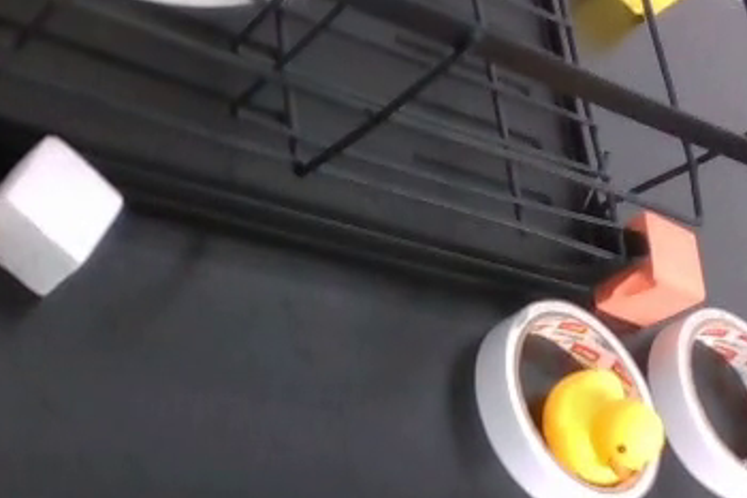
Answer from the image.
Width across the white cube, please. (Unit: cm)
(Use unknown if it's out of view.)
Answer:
3.8
